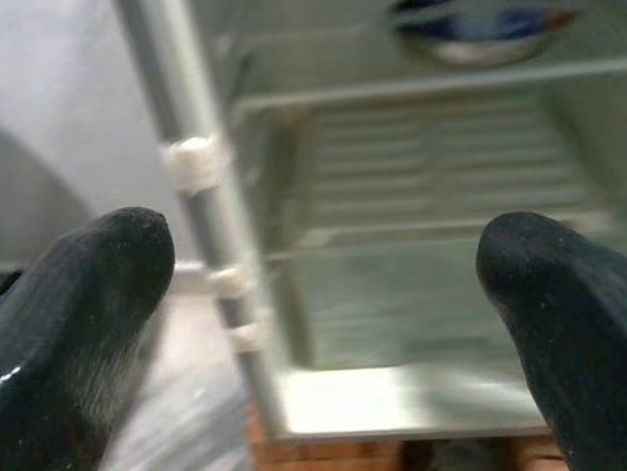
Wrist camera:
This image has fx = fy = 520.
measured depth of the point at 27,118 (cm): 87
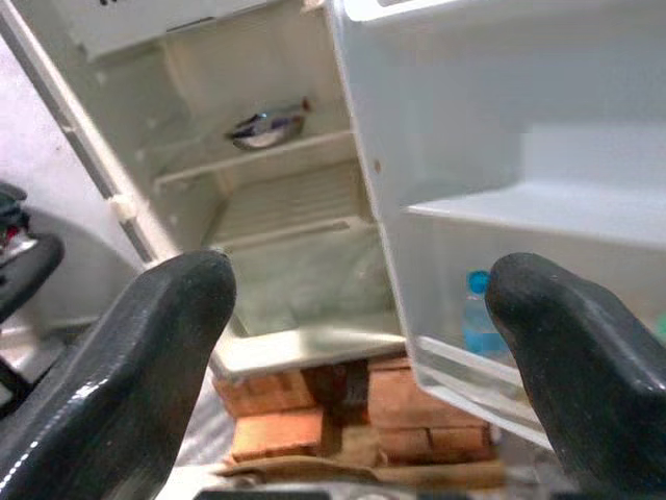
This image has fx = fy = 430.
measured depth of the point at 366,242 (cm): 81
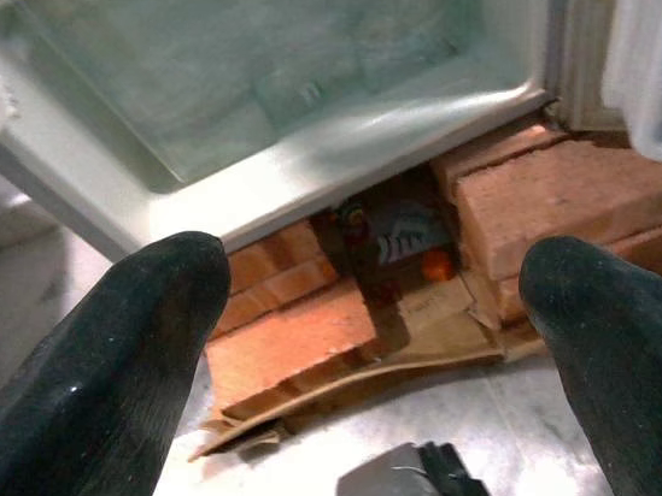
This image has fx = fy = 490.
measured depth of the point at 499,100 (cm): 46
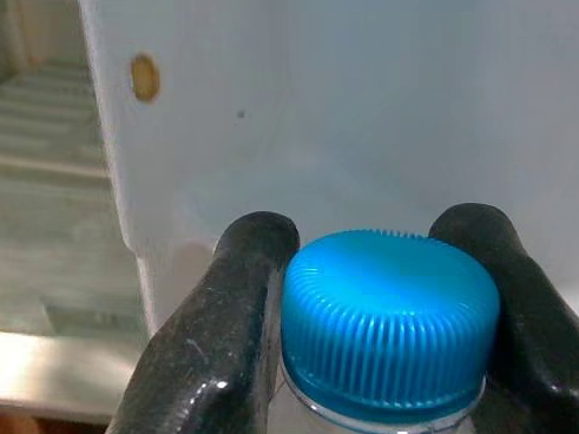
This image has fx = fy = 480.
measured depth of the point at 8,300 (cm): 57
